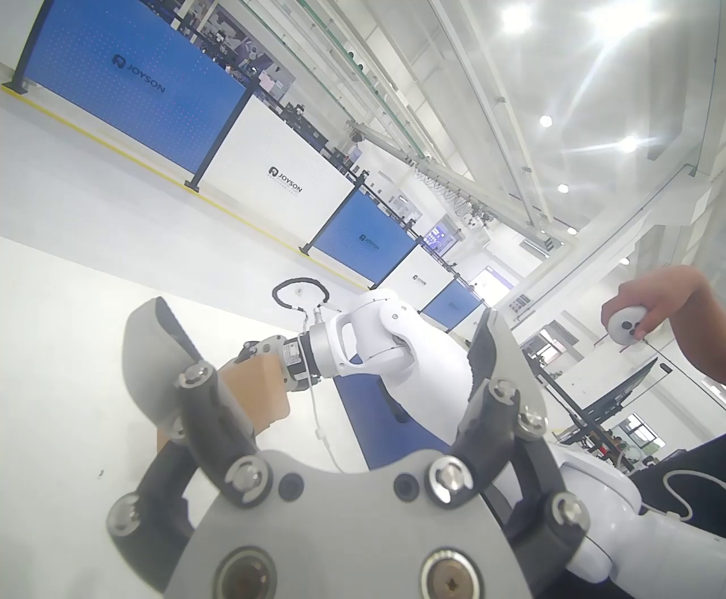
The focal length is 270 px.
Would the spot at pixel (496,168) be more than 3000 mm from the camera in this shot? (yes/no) yes
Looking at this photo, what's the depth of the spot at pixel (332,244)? The estimated depth of the spot at pixel (332,244) from the camera is 372 cm.
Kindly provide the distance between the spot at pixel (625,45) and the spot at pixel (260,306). distance from the spot at pixel (625,45) to the spot at pixel (260,306) is roughly 499 cm
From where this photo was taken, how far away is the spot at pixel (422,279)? The estimated depth of the spot at pixel (422,279) from the camera is 475 cm.
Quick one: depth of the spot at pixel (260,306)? The estimated depth of the spot at pixel (260,306) from the camera is 212 cm.
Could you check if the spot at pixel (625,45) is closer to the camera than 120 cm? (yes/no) no
